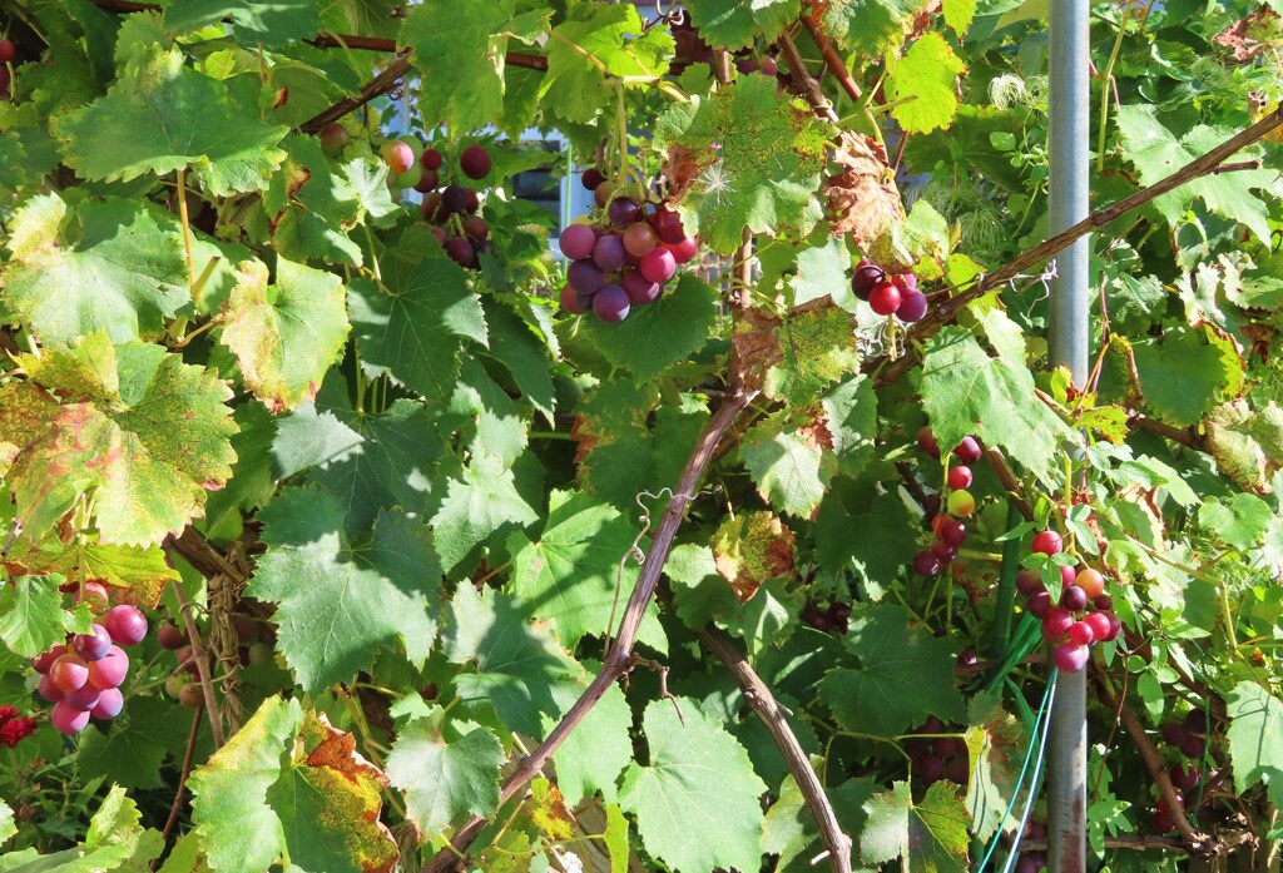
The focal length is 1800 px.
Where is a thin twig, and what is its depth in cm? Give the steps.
Position in the image: (201, 664)
Edges: (178, 583), (221, 748)
Span in the image = √((221 − 178)² + (748 − 583)²) = 171 px
Physical span ≈ 11.0 cm
Distance = focal length × physical span / span in the image = 1800 × 11.0 / 171 = 115.8 cm
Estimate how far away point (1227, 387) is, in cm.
129.3
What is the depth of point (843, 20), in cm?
109.3
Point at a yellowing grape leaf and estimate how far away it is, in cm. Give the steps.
Position in the image: (181, 132)
Edges: (58, 119), (283, 153)
Span in the image = √((283 − 58)² + (153 − 119)²) = 228 px
Physical span ≈ 12.9 cm
Distance = focal length × physical span / span in the image = 1800 × 12.9 / 228 = 101.8 cm
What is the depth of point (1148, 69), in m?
1.38
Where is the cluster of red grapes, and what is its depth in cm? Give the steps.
Position in the image: (622, 253)
Edges: (579, 315), (654, 204)
Span in the image = √((654 − 579)² + (315 − 204)²) = 134 px
Physical span ≈ 7.9 cm
Distance = focal length × physical span / span in the image = 1800 × 7.9 / 134 = 106.1 cm
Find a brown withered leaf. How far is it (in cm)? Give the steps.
Position in the image: (862, 189)
Edges: (856, 133), (867, 248)
Span in the image = √((867 − 856)² + (248 − 133)²) = 116 px
Physical span ≈ 7.1 cm
Distance = focal length × physical span / span in the image = 1800 × 7.1 / 116 = 110.2 cm
